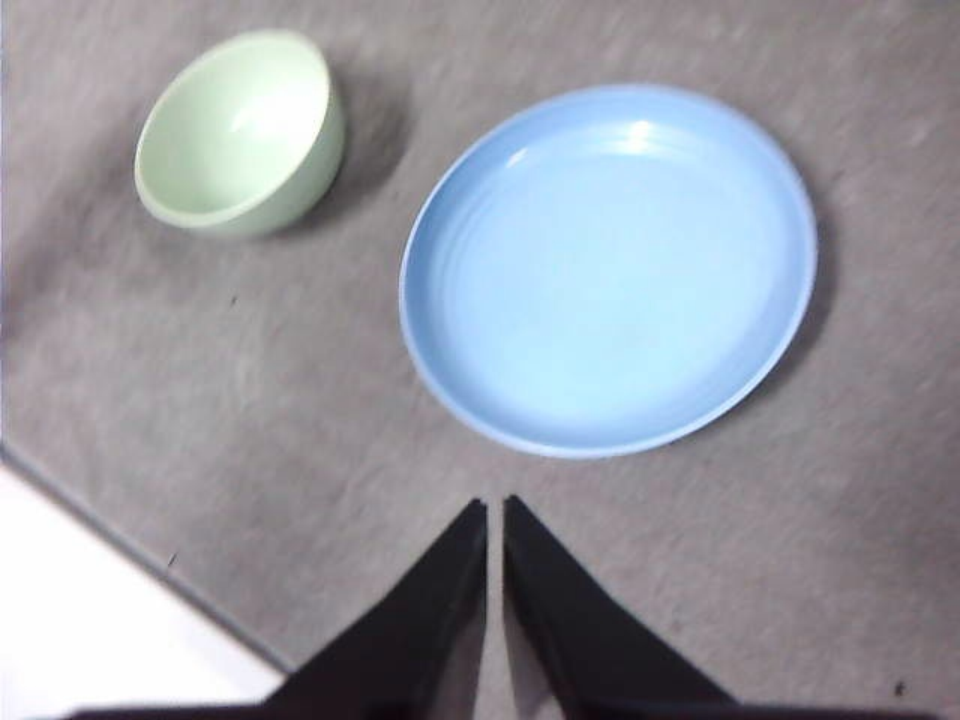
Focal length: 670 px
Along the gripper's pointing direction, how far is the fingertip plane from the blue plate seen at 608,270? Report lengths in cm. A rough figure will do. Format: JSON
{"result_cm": 24}
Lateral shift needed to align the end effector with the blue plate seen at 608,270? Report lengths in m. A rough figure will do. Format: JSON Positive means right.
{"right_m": 0.06}
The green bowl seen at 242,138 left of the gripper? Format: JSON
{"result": true}
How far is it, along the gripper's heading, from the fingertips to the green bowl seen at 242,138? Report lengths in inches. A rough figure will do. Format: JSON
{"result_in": 15}
